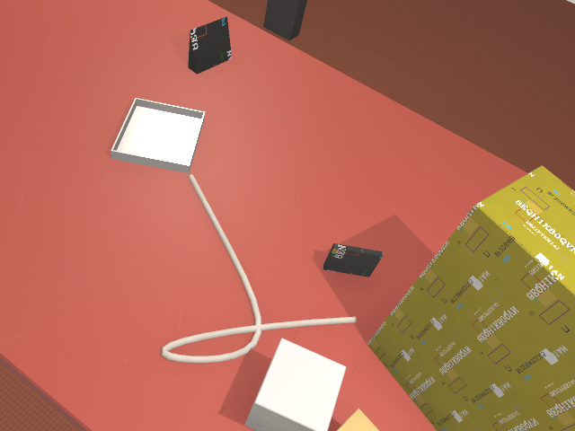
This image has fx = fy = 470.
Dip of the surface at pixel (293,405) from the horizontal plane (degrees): 0
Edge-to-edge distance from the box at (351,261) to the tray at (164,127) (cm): 21.0
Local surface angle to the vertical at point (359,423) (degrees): 90
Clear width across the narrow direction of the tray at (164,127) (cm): 9.4
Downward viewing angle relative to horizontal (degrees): 49
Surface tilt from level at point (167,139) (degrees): 0
